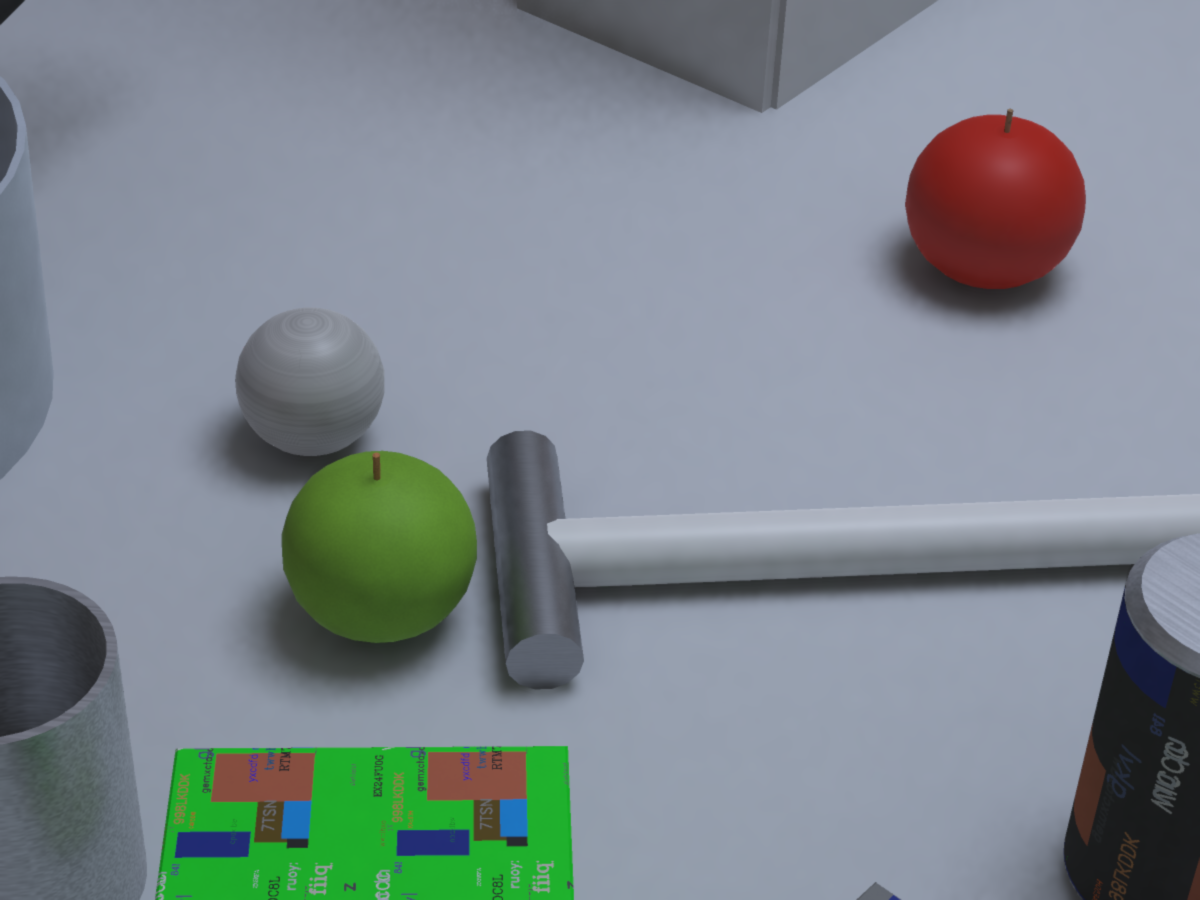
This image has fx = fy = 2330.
- I need to know: is the surface at (x=1131, y=51) nearer the camera than the hammer located at (x=770, y=546) is?
a) No
b) Yes
- a)
- What distance separates the surface at (x=404, y=633) from the camera?
a) 32 in
b) 62 in
- a)
- What's the depth of the ball located at (x=310, y=381) in this frame?
a) 54 in
b) 34 in
- b)
- Quick one: the surface at (x=409, y=554) or the surface at (x=568, y=447), which is farther out from the camera?
a) the surface at (x=568, y=447)
b) the surface at (x=409, y=554)
- a)
